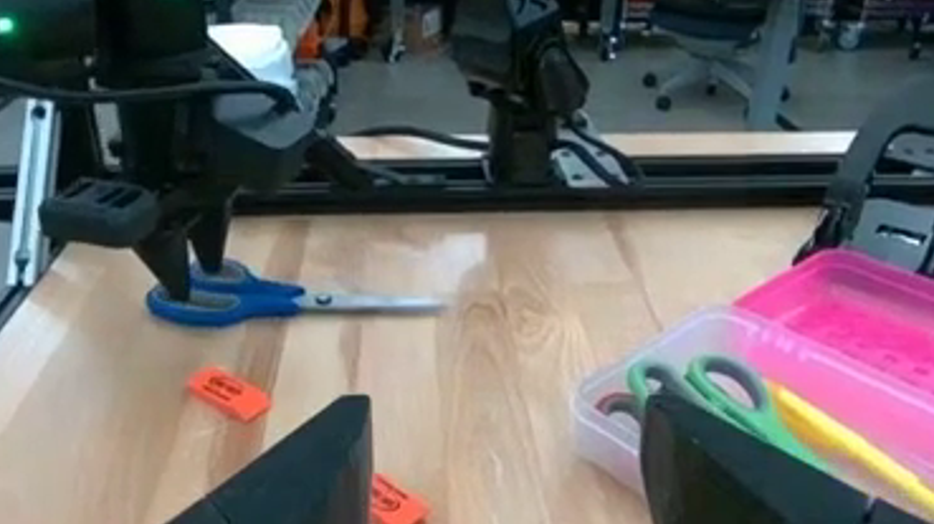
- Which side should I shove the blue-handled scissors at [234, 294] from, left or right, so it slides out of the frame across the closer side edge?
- Right.
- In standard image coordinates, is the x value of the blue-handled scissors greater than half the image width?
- No.
